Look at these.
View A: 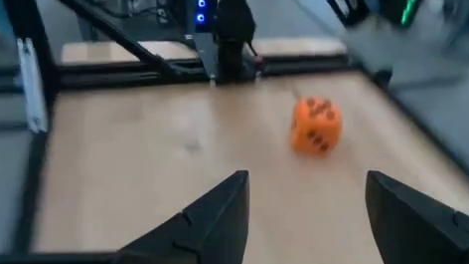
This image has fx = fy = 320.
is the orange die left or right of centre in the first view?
Right
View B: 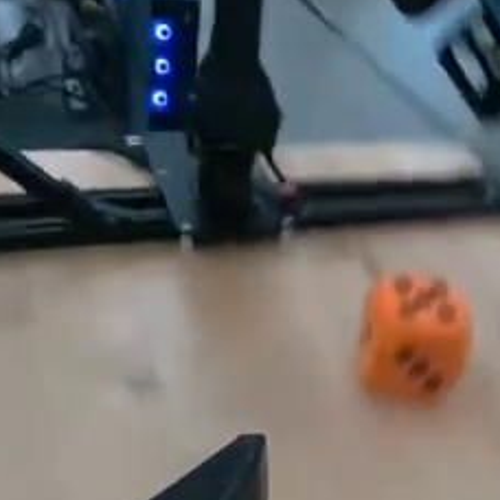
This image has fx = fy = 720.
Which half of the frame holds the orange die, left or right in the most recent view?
Right
